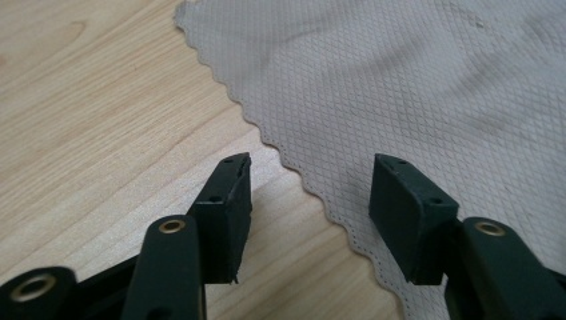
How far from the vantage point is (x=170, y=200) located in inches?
4.43

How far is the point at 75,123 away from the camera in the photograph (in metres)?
0.129

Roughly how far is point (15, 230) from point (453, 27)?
21.2 centimetres

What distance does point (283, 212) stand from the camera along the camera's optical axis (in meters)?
0.109

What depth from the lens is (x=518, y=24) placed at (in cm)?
14.1

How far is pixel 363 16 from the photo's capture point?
0.148m

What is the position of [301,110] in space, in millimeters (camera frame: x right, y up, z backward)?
(8, 22, -127)

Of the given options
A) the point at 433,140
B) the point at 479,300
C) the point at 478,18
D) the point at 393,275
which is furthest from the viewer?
the point at 478,18

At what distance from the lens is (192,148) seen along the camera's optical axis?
0.398 feet

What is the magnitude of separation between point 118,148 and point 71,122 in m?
0.029

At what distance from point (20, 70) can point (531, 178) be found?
9.17 inches

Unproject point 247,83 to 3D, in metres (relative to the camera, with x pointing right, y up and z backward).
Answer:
(-0.016, 0.035, -0.134)

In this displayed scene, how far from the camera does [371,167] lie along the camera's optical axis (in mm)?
115

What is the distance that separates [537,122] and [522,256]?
9.3 centimetres

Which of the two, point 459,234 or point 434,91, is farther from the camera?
point 434,91

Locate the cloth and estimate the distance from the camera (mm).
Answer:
[413, 86], 130 mm

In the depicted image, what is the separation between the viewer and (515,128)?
117mm

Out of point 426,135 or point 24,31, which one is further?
point 24,31
